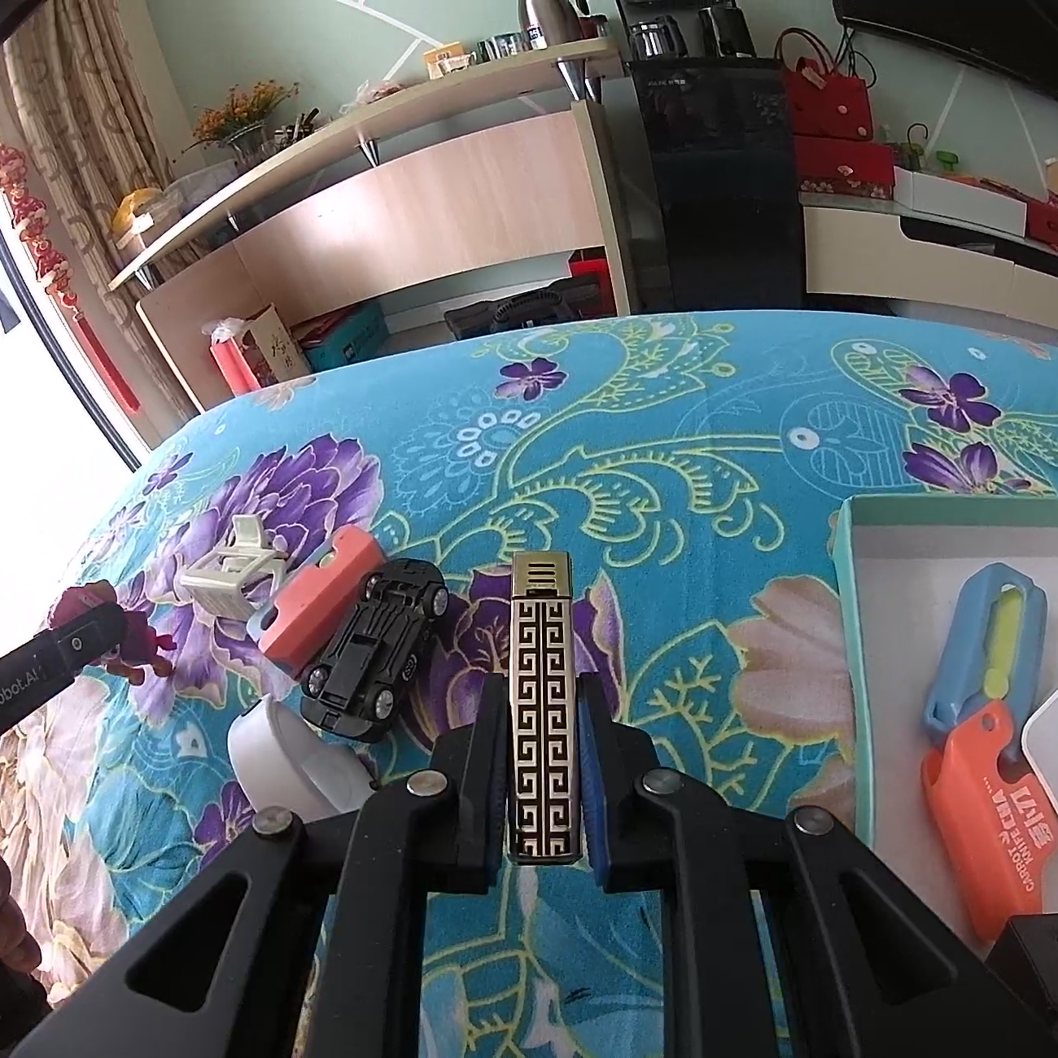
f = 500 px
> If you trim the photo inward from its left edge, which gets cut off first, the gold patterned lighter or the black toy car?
the black toy car
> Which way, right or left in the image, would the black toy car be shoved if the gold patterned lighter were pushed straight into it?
left
